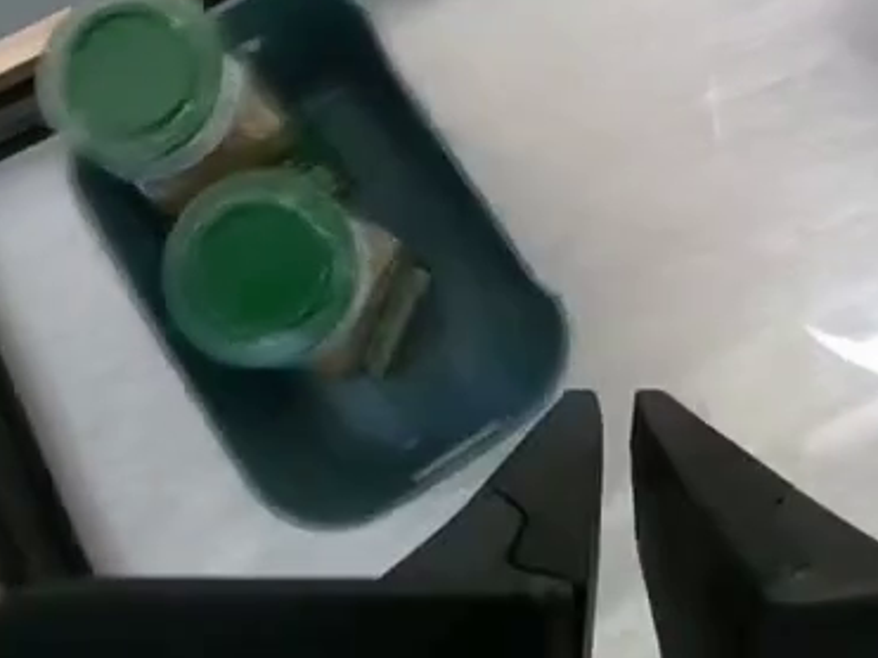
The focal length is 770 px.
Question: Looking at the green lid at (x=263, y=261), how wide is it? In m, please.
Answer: 0.04

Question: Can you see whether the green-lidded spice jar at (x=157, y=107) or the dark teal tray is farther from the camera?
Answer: dark teal tray

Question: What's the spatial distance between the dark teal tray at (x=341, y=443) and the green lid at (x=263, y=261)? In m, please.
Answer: 0.12

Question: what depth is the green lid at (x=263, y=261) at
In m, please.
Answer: 0.17

